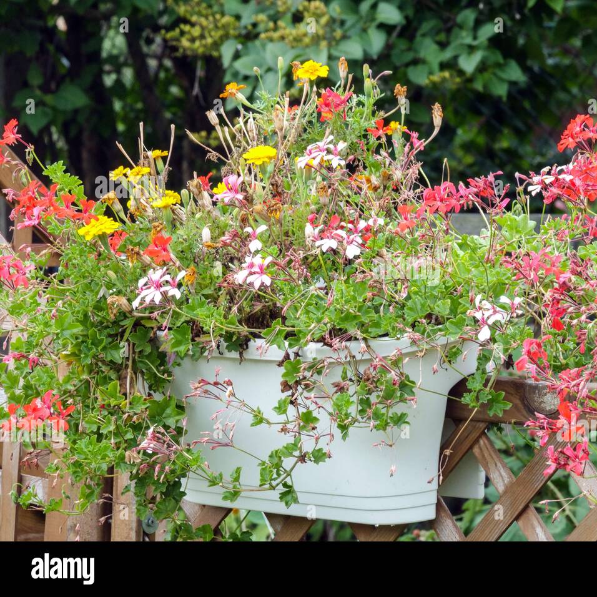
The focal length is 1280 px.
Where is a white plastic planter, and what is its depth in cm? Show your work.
Position in the image: (350, 459)
Endpoints: (187, 423), (476, 464)
Size in the image = sqrt((476 - 187)**2 + (464 - 423)**2) = 292 px
True size ~ 35.2 cm
Depth = focal length * true size / size in the image = 1280 * 35.2 / 292 = 154.3 cm
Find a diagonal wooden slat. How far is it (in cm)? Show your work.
Position in the image: (503, 484)
Endpoints: (478, 439), (542, 540)
Size in the image = sqrt((542 - 478)**2 + (540 - 439)**2) = 120 px
True size ~ 14.8 cm
Depth = focal length * true size / size in the image = 1280 * 14.8 / 120 = 157.9 cm
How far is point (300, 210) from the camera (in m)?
1.55
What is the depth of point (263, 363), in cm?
152.6
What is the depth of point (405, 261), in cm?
151.1
